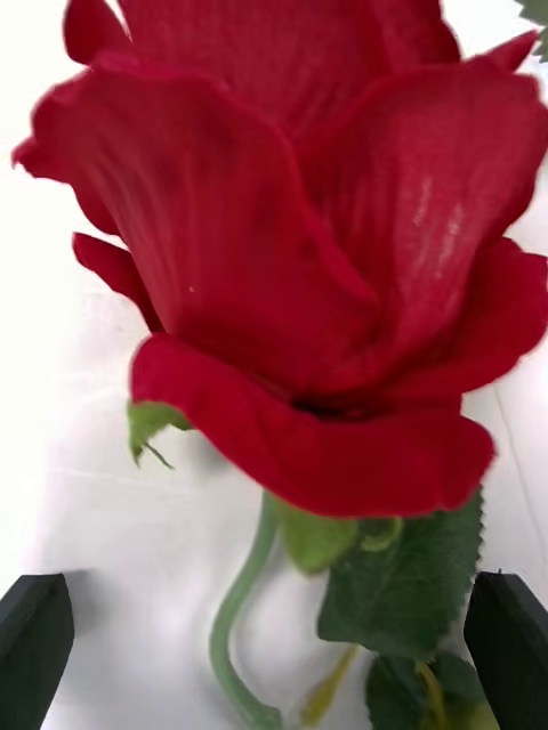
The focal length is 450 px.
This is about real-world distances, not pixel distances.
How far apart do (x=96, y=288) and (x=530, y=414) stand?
4.47 inches

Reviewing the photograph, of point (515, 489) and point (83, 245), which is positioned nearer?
point (83, 245)

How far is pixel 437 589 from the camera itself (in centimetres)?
9.2

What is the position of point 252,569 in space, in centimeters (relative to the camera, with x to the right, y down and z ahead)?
(-0.4, 4.9, 10.6)

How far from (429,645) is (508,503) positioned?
4.1 centimetres

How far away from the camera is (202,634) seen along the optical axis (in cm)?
10.5

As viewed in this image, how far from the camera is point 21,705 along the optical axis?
81mm

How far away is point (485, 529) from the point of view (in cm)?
11.1

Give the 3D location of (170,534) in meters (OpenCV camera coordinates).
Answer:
(-0.024, 0.040, 0.106)

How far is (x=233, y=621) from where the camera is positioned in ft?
0.345

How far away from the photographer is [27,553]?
10.4 cm

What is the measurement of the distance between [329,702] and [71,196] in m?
0.137

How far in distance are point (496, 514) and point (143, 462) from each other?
0.088 m

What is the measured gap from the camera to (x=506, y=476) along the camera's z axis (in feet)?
0.369

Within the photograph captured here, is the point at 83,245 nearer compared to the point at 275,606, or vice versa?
the point at 83,245

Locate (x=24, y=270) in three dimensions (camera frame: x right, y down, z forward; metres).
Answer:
(-0.060, -0.023, 0.108)

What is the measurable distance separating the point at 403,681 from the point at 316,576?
0.029 m

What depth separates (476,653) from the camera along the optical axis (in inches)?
3.87

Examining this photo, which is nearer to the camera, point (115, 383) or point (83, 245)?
point (83, 245)

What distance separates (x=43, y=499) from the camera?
0.345 ft
